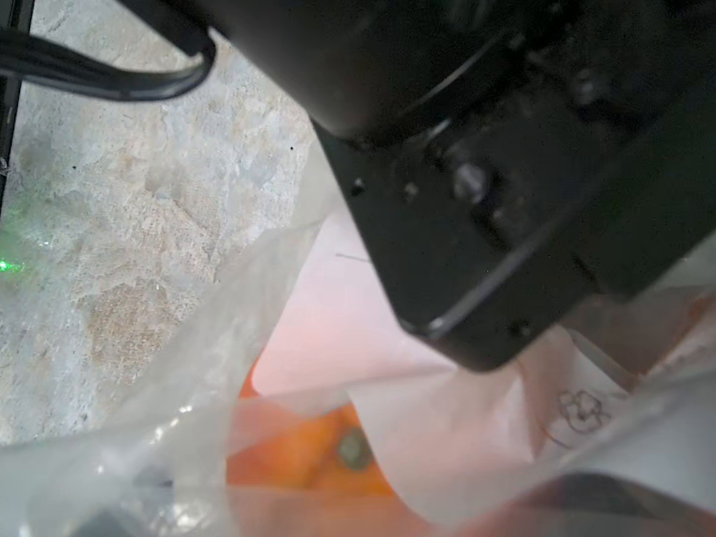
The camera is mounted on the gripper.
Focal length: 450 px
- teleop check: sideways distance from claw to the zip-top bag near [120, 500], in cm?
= 4.4 to the left
